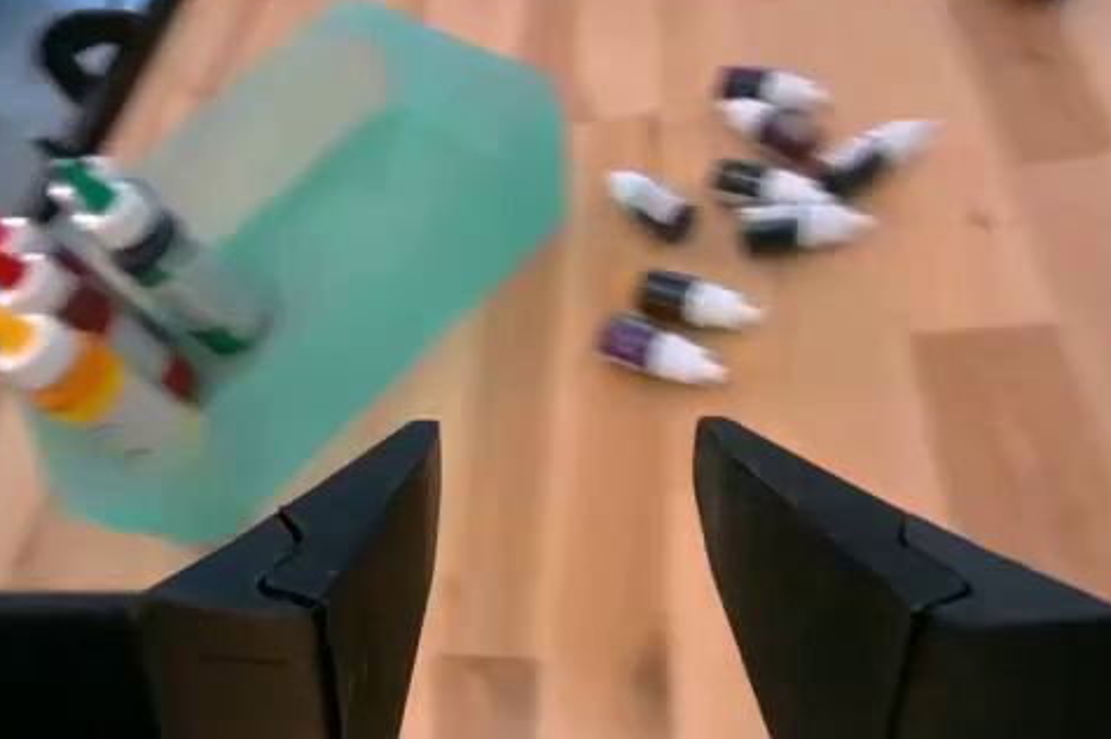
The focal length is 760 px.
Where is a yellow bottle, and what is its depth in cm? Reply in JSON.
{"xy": [54, 361], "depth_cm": 28.6}
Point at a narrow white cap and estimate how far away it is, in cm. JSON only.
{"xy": [681, 363], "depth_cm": 28.2}
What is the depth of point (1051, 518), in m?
0.228
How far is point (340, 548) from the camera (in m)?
0.068
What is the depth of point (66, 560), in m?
0.343
